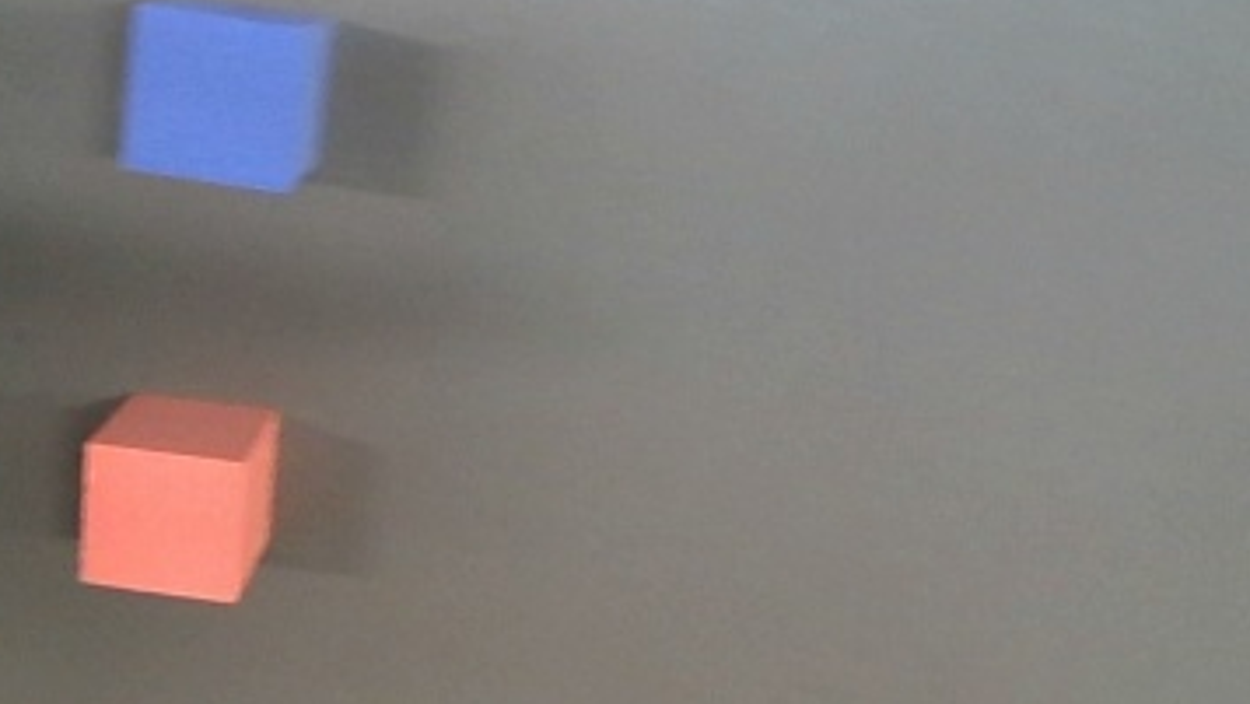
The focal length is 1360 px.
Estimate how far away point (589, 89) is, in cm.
53.3
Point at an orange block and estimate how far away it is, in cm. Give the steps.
Position in the image: (176, 478)
Endpoints: (168, 593), (186, 401)
Size in pixels = sqrt((186 - 168)^2 + (593 - 401)^2) = 193 px
Actual size ≈ 7.8 cm
Depth = focal length * actual size / size in pixels = 1360 * 7.8 / 193 = 55.0 cm
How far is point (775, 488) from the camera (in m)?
0.574
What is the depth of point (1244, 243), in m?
0.536
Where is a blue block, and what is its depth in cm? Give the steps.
Position in the image: (222, 78)
Endpoints: (126, 84), (325, 106)
Size in pixels = sqrt((325 - 126)^2 + (106 - 84)^2) = 200 px
Actual size ≈ 7.1 cm
Depth = focal length * actual size / size in pixels = 1360 * 7.1 / 200 = 48.3 cm
